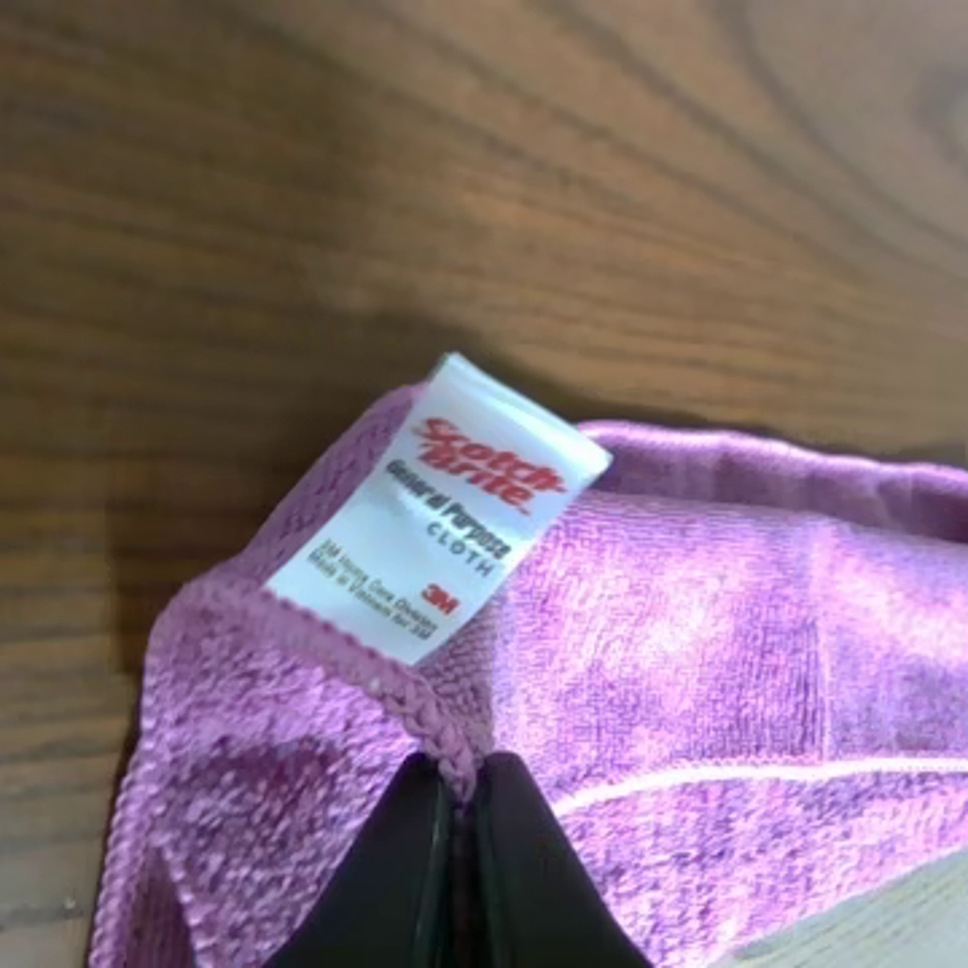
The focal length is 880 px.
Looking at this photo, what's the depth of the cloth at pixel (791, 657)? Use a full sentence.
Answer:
From the lens, the cloth at pixel (791, 657) is about 204 millimeters away.
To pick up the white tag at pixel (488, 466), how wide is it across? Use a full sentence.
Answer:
The true width of the white tag at pixel (488, 466) is 26 millimeters.
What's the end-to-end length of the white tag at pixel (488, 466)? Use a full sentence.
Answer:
The overall length of the white tag at pixel (488, 466) works out to 46 millimeters.
